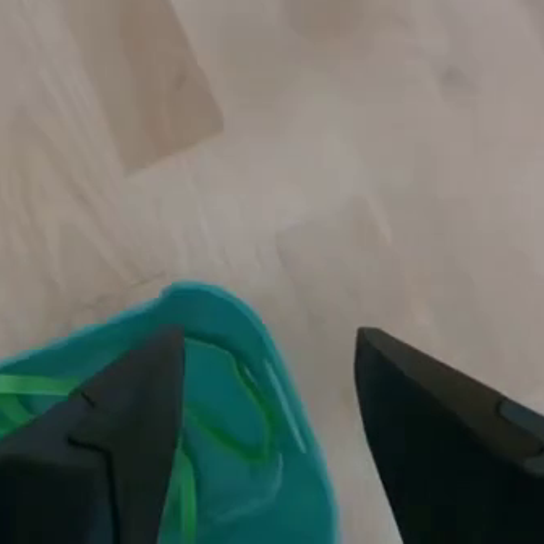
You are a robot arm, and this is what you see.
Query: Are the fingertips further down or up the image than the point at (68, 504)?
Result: In the image, the fingertips appear further up.
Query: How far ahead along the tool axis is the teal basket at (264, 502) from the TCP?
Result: Estimated 0.064 m.
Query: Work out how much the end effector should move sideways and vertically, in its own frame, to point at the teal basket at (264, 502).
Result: Move the gripper 0.004 m to the right and 0.108 m down.
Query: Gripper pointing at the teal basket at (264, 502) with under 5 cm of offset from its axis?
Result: no
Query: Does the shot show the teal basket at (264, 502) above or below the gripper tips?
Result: The teal basket at (264, 502) appears below the gripper tips in the shot.
